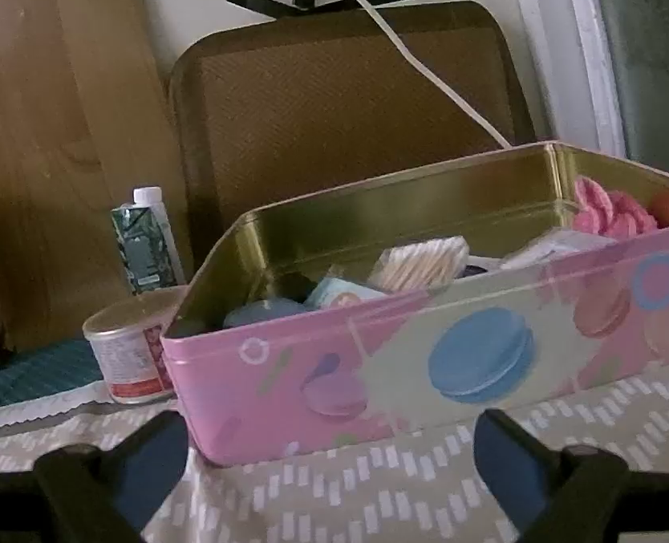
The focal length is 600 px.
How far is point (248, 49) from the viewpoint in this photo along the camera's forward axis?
536 millimetres

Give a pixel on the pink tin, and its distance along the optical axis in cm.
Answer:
(472, 362), 24.2 cm

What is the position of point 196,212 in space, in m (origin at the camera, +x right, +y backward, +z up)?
(-0.135, -0.574, 0.059)

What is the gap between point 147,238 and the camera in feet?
1.700

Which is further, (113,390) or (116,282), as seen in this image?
(116,282)

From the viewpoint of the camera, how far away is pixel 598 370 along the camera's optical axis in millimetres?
241

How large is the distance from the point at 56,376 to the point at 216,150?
257 mm

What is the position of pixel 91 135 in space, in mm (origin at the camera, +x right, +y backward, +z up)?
(-240, -545, 135)

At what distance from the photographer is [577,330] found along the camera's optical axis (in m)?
0.236

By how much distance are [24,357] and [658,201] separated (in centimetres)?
55.0

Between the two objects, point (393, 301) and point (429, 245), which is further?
point (429, 245)

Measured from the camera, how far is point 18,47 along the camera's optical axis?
0.508 m

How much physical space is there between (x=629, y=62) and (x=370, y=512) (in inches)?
19.44

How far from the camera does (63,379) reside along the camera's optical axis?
430mm

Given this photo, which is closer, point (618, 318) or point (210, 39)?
point (618, 318)

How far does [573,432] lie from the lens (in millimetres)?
217

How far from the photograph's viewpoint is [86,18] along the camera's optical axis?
1.681 ft

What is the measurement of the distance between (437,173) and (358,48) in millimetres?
149
